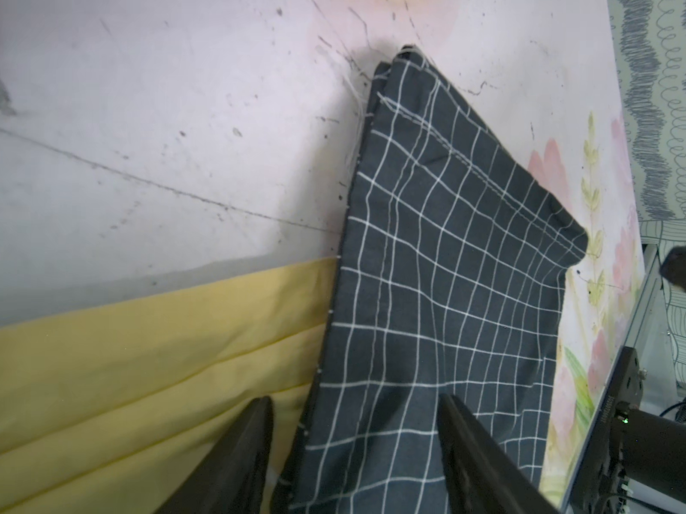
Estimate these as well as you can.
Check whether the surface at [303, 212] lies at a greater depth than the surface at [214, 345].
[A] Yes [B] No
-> [A] Yes
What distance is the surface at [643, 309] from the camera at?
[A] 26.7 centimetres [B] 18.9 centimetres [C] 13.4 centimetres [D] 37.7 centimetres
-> [D] 37.7 centimetres
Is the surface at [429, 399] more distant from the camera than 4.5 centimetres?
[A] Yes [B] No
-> [A] Yes
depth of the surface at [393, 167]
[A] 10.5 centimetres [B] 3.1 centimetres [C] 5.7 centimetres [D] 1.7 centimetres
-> [A] 10.5 centimetres
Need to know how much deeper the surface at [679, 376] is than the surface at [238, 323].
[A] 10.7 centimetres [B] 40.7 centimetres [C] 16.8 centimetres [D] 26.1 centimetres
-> [B] 40.7 centimetres
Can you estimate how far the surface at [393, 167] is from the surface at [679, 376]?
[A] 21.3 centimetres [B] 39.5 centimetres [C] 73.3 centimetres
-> [C] 73.3 centimetres
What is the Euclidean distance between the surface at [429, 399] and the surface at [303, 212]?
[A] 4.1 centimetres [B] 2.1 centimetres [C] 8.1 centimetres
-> [C] 8.1 centimetres
